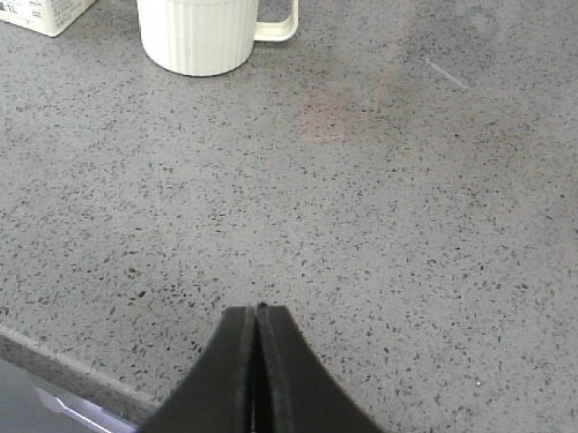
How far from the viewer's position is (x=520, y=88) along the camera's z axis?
0.41m

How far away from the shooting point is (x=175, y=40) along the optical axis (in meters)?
0.35

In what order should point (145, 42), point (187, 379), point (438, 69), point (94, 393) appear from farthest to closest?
point (438, 69), point (145, 42), point (94, 393), point (187, 379)

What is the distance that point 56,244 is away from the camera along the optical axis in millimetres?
276

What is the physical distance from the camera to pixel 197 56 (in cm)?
35.6

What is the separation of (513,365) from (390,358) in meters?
0.06

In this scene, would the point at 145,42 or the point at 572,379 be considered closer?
the point at 572,379

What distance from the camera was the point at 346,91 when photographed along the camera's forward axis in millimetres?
379

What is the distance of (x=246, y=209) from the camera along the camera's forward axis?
11.99 inches

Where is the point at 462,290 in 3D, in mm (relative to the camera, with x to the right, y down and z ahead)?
(85, 36, 288)

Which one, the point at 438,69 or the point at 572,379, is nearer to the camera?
the point at 572,379

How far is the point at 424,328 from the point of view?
27.0 cm

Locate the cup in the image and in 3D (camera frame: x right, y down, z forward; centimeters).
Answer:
(197, 5), at (-5.4, -12.3, 32.9)

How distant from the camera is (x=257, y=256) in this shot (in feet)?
0.94

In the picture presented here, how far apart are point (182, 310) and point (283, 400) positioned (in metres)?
0.19

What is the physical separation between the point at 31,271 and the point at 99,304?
0.04 metres

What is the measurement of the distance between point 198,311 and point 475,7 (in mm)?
349

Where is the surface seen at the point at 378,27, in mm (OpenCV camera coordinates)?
(67, -142, 432)
